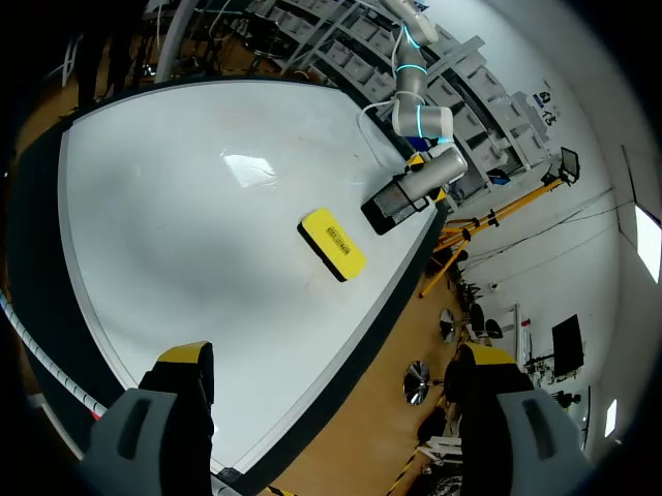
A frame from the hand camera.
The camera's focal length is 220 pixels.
[request] Is the spot at pixel x=331, y=231 located more distant from the camera compared to the spot at pixel x=383, y=347?
[reply] No
[request] Under 700 millimetres from the camera, the spot at pixel x=442, y=103?
[reply] No
[request] Camera-to-spot at pixel x=270, y=246 range? (Unit: millimeters)
[reply] 275
[request] Does the spot at pixel x=387, y=195 lie beyond 200 millimetres of the camera?
[reply] Yes
[request] Of the spot at pixel x=298, y=155 and the spot at pixel x=404, y=429, is the latter farther from the camera?
[reply] Yes
